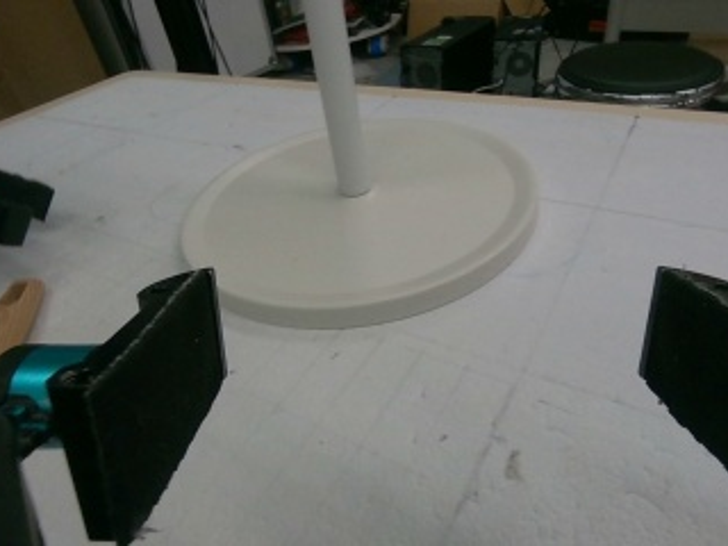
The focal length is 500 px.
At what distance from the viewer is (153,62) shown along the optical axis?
1.390 metres

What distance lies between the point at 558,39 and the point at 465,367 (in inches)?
110.81

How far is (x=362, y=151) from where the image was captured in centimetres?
27.6

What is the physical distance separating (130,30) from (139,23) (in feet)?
0.100

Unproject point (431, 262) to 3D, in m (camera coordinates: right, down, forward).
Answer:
(0.032, -0.005, 0.230)

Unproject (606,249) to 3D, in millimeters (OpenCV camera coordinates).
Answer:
(118, -12, 236)

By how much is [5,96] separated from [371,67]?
1639mm

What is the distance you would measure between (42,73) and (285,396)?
203.9 centimetres

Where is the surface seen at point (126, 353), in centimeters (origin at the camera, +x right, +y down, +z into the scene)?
(-3.2, 1.1, 6.8)

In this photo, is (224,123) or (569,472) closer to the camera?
(569,472)

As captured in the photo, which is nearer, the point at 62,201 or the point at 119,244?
the point at 119,244

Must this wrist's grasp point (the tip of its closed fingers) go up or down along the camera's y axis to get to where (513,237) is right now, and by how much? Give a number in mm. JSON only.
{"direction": "up", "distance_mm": 23}

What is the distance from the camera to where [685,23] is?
153.5 cm

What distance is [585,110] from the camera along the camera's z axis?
365 mm

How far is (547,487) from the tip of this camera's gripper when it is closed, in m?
0.084

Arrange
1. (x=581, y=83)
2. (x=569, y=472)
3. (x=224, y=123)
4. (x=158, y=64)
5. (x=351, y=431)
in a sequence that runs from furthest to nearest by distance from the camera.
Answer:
(x=158, y=64) → (x=581, y=83) → (x=224, y=123) → (x=351, y=431) → (x=569, y=472)

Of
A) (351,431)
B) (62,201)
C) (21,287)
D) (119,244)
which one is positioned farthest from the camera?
(62,201)

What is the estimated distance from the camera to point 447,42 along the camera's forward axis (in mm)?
1578

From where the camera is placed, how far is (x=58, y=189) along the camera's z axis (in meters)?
0.389

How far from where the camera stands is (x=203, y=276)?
0.092 meters

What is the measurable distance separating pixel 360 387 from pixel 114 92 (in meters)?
0.557

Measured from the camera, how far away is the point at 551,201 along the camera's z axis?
0.276 m

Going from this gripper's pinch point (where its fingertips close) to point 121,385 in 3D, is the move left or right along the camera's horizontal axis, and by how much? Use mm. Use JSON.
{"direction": "left", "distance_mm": 45}

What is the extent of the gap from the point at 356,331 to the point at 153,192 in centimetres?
22.1

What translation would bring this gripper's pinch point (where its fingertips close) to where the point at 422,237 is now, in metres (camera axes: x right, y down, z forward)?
(0.017, -0.024, 0.135)

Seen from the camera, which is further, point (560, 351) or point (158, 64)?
point (158, 64)

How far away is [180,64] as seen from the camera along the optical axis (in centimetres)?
135.1
